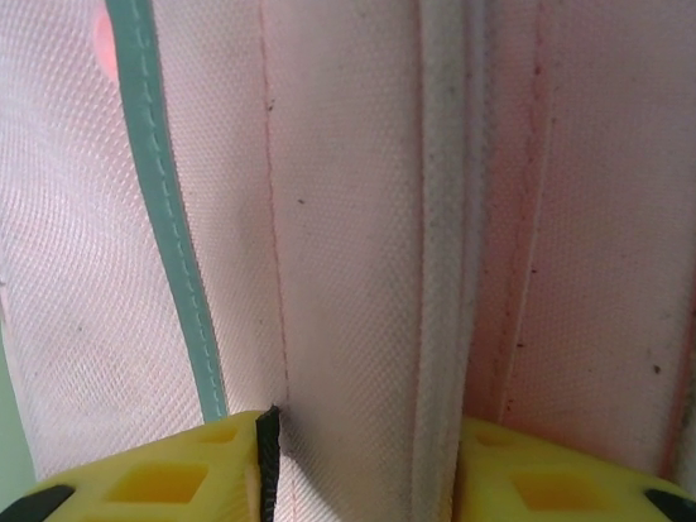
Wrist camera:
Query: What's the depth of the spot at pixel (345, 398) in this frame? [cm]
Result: about 8.1 cm
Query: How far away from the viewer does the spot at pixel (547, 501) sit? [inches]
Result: about 2.8 in
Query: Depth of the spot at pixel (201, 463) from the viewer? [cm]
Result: about 7.1 cm
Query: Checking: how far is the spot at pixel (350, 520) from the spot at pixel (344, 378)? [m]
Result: about 0.029 m
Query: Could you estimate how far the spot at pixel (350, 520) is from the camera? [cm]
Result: about 8.9 cm
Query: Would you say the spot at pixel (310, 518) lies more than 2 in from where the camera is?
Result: yes
